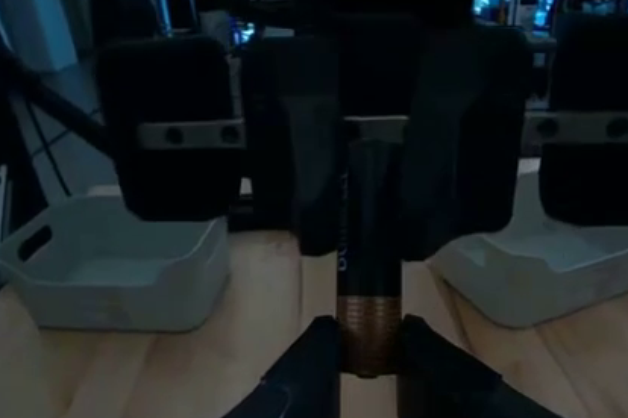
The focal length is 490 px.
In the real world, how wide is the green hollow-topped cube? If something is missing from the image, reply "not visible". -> not visible
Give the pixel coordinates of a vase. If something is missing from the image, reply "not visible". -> not visible
